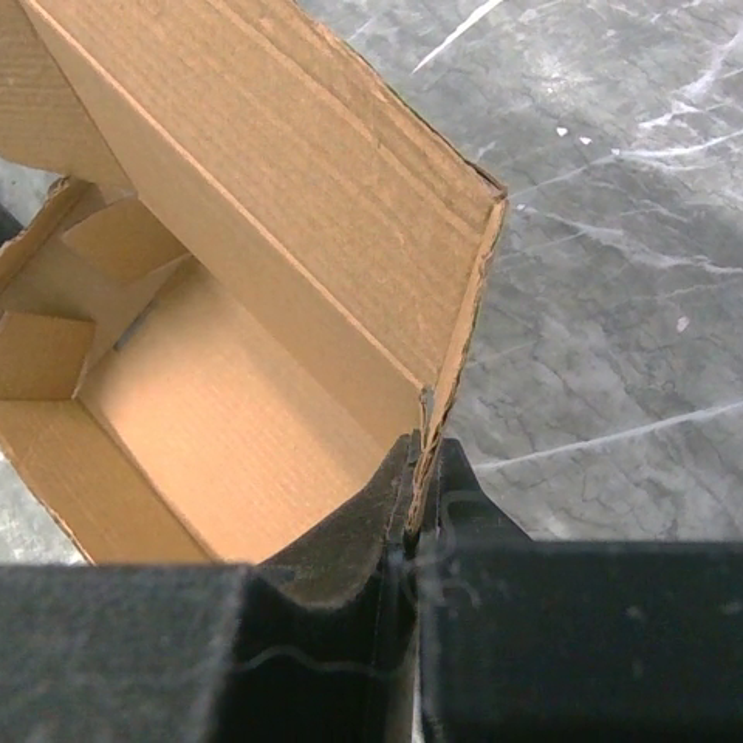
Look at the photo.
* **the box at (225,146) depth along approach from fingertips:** 2.2in.
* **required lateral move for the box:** Left.
